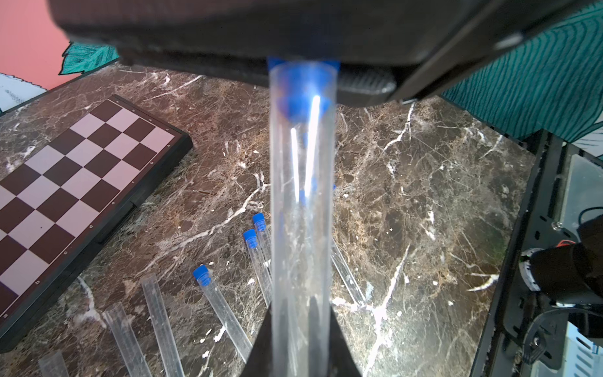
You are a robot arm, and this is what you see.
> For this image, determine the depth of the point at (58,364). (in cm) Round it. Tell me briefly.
Roughly 22 centimetres from the viewpoint.
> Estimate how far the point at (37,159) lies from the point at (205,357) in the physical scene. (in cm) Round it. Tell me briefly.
approx 32 centimetres
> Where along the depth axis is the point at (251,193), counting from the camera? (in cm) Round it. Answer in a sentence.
Its depth is about 33 centimetres.
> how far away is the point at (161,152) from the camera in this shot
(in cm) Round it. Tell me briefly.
30 centimetres or so.
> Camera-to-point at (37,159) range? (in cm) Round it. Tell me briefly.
Close to 27 centimetres.
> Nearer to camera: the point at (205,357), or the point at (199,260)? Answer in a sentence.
That would be the point at (205,357).
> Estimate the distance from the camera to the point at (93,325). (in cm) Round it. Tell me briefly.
Roughly 24 centimetres.
